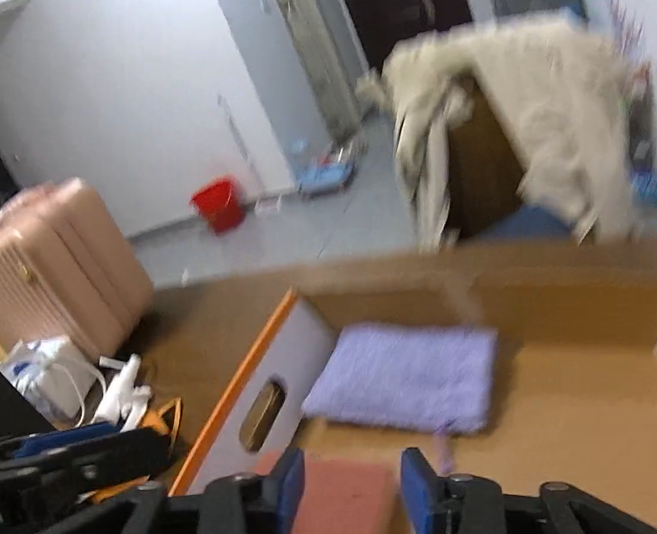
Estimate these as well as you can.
Give the depth of the point at <319, 520> relative to the camera.
a: 41.4 centimetres
b: 23.0 centimetres
b

Ranking the point at <253, 106> and the point at <395, 361> by distance from the camera, which comes out farther?
a: the point at <395, 361>
b: the point at <253, 106>
b

Estimate the camera's range to the point at <288, 34>.
a: 541.9 centimetres
b: 159.1 centimetres
c: 1000.1 centimetres
d: 293.6 centimetres
d

Out of the point at <438, 386> and the point at <173, 255>, which one is the farther away?
a: the point at <173, 255>
b: the point at <438, 386>
a

